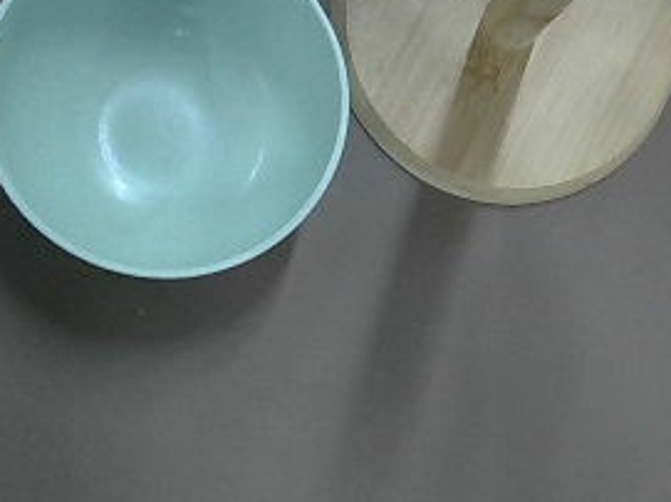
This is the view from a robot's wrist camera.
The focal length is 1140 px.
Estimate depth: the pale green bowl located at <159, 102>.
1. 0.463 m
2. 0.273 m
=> 1
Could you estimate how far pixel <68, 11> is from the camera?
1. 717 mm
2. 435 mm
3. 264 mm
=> 2
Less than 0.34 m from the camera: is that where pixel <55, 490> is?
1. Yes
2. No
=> 2
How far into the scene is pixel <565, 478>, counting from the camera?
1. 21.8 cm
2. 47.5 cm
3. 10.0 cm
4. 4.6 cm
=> 2
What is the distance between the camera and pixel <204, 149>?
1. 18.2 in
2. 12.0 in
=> 1
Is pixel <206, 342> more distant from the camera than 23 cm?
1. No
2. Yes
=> 2
